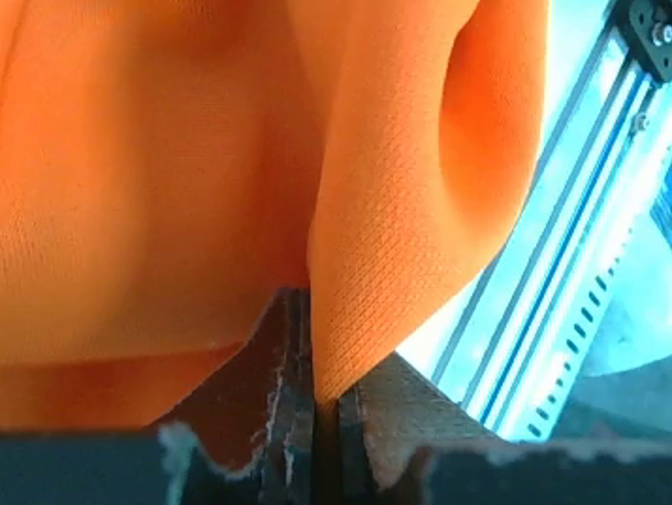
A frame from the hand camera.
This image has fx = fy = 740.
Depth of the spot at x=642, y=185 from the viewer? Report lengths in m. It's about 0.470m away.
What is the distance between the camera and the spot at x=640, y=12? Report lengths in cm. The spot at x=640, y=12 sits about 43.1cm away.
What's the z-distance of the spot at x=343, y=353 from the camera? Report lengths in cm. About 10.1cm.
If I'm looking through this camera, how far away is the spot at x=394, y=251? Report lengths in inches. It's roughly 3.7in from the lens.
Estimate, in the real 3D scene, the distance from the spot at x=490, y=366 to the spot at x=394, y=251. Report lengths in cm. Around 32.0cm, point to point.
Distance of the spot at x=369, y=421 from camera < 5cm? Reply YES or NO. NO
